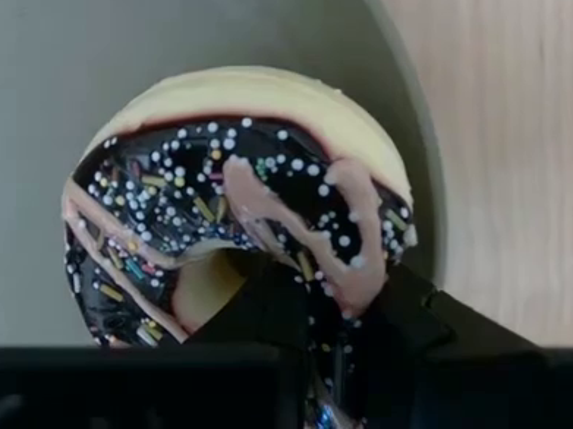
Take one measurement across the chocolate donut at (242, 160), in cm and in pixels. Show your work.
True span ~ 5.9 cm
Edges: (77, 167), (384, 273)
Span in the image = sqrt((384 - 77)**2 + (273 - 167)**2) = 325 px
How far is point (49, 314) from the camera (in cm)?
12.9
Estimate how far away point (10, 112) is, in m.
0.111
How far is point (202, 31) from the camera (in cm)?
10.5
